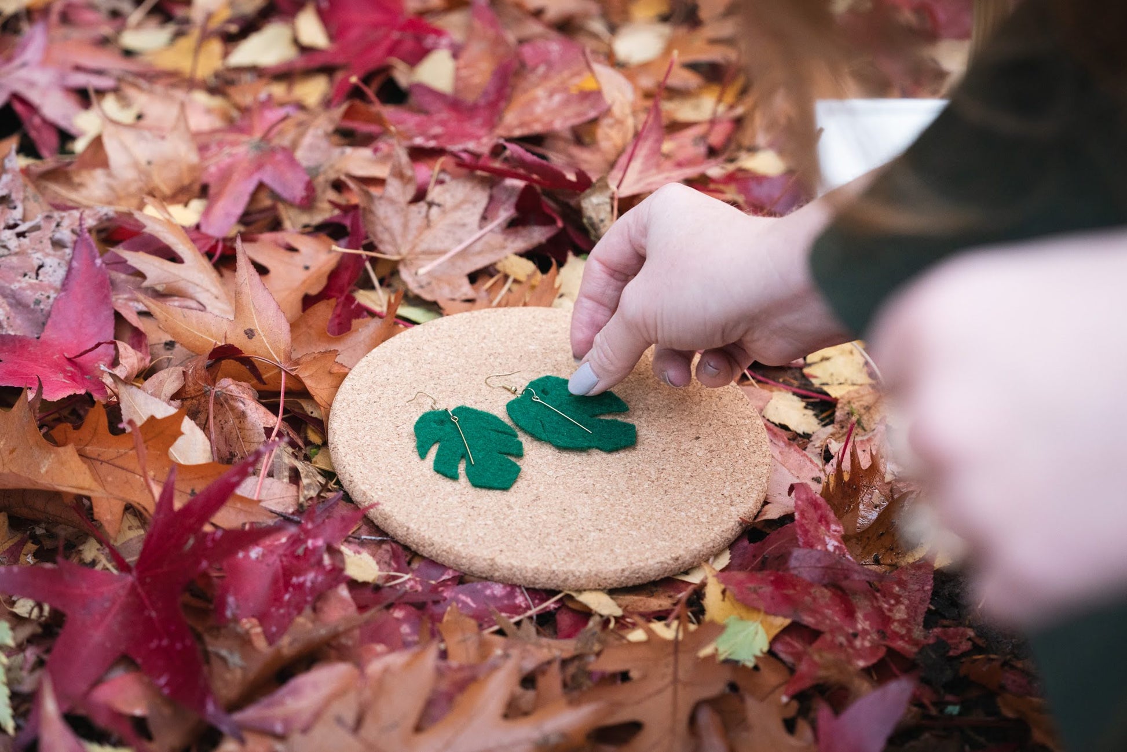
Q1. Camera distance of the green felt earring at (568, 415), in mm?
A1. 495 millimeters

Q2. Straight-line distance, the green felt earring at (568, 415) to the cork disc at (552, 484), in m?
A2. 0.039 meters

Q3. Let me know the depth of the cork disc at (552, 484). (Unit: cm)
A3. 46.8 centimeters

